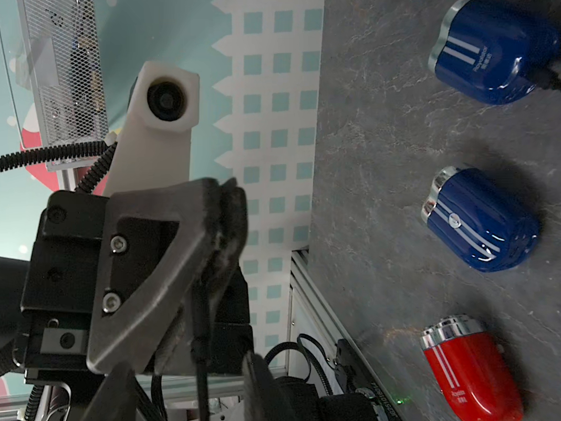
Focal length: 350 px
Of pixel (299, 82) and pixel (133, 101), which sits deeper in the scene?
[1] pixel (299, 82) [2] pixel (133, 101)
1
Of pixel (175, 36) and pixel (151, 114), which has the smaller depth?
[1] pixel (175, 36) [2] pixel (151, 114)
2
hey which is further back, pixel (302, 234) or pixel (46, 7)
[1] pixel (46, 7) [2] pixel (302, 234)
2
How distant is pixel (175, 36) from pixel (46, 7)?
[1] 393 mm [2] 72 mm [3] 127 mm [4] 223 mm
4
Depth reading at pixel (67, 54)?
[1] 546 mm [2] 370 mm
2
